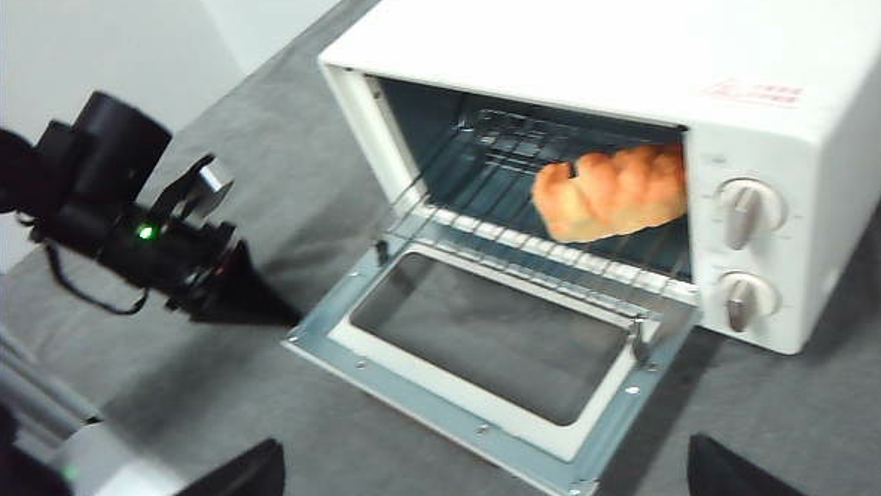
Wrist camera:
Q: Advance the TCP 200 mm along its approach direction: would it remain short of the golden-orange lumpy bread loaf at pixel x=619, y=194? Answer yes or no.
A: yes
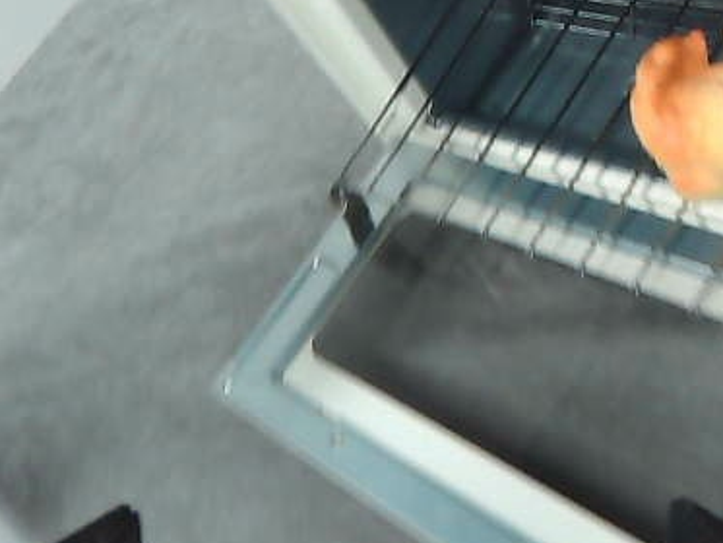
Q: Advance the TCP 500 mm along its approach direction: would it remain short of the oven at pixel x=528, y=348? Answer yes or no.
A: no
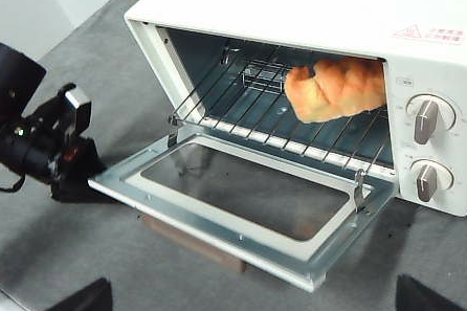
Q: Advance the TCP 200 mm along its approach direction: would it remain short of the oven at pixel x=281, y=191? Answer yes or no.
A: yes
